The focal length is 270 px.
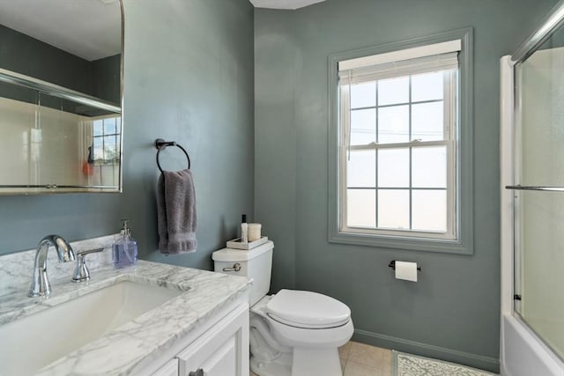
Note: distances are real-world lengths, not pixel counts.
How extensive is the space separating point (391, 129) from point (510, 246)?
1000 millimetres

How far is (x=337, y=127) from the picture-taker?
1983 millimetres

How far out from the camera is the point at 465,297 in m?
1.68

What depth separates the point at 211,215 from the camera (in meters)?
1.65

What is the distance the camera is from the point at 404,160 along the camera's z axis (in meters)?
1.87

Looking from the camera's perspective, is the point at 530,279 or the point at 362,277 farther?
the point at 362,277

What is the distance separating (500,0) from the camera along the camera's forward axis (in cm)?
160

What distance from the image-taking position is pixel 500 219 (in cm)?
158

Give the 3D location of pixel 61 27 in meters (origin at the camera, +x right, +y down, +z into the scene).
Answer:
(-0.75, -0.55, 0.90)

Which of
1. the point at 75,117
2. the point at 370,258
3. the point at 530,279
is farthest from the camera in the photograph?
the point at 370,258

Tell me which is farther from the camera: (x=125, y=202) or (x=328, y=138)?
(x=328, y=138)

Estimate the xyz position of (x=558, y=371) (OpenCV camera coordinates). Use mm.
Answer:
(1125, 747, 1081)

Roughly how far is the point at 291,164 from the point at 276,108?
0.46 m

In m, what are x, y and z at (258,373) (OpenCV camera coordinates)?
(-0.14, 1.12, 1.60)

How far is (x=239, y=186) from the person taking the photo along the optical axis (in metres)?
1.95

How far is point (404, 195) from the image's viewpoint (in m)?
1.88

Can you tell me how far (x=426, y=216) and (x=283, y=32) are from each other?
1755 millimetres

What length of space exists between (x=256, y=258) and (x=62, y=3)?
1.46m

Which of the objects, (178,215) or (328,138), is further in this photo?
(328,138)

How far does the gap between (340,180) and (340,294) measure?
85 centimetres

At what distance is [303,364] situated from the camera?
4.88 feet

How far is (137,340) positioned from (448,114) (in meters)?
2.01

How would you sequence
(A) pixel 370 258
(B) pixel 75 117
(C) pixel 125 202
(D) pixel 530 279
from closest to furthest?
1. (B) pixel 75 117
2. (C) pixel 125 202
3. (D) pixel 530 279
4. (A) pixel 370 258
